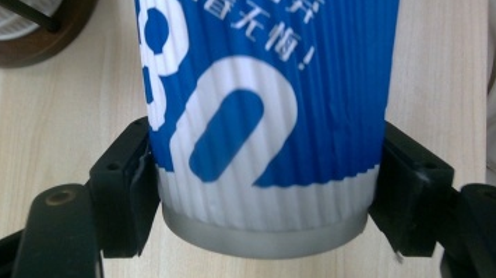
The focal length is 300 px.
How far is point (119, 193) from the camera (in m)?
0.067
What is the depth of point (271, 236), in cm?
6.9
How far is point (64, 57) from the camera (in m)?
0.181
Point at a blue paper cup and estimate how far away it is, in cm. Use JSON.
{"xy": [267, 20], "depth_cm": 5.1}
